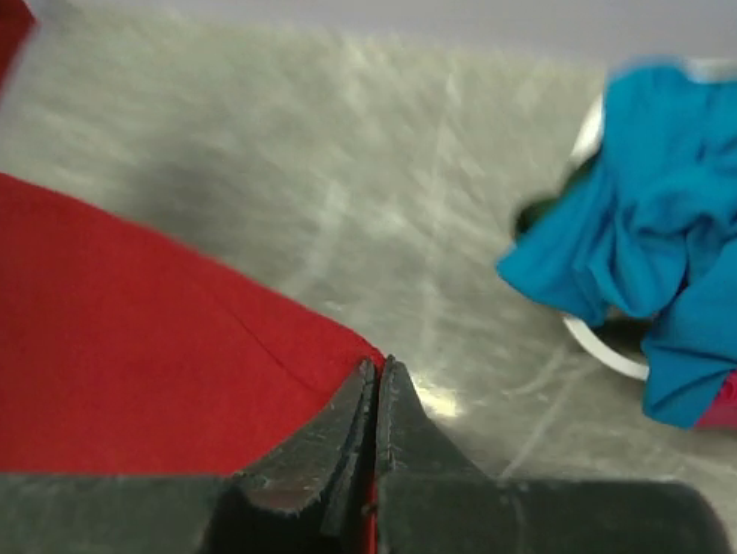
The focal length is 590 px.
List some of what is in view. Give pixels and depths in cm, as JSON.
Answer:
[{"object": "white basket", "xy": [598, 342], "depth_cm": 37.9}, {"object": "crumpled teal-blue shirt", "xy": [718, 247], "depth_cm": 33.2}]

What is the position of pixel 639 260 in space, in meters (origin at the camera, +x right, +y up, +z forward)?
(0.161, 0.010, 0.341)

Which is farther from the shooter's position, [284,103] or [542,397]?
[284,103]

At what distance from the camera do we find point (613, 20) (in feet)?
1.605

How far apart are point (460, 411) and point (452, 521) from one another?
46.0cm

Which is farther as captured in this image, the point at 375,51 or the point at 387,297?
the point at 375,51

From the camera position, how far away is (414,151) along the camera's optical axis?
0.569m

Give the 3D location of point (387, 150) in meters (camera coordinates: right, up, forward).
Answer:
(0.019, 0.123, 0.579)

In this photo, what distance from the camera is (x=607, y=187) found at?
386mm

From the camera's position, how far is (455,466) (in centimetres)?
8.1

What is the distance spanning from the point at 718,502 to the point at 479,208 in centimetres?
30.1

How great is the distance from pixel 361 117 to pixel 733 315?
0.394 meters

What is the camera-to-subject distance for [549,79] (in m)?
0.554

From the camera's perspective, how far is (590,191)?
0.391 m

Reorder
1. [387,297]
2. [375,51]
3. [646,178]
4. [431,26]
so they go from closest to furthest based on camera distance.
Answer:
[646,178]
[387,297]
[431,26]
[375,51]

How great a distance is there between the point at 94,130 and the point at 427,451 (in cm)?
72.0

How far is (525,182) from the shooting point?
526 millimetres

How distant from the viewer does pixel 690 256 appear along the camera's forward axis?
0.337 meters
